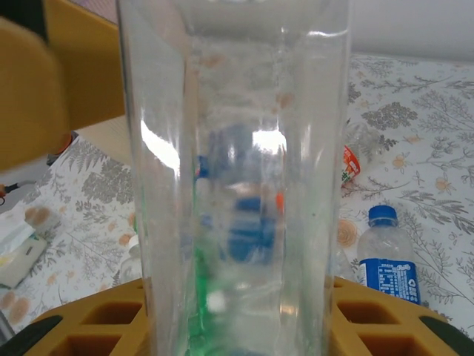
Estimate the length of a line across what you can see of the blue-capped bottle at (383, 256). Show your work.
Physical span ~ 5.3 cm
Opposite edges: (359, 260), (413, 252)
Span in the image = sqrt((413 - 359)**2 + (260 - 252)**2) = 55 px
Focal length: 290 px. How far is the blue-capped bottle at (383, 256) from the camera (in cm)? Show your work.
Depth = focal length * physical span / span in the image = 290 * 5.3 / 55 = 27.9 cm
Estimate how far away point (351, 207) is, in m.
0.389
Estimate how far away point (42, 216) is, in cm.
58.8
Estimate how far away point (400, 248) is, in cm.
29.5
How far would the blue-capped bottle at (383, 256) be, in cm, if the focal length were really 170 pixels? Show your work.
Depth = focal length * physical span / span in the image = 170 * 5.3 / 55 = 16.4 cm
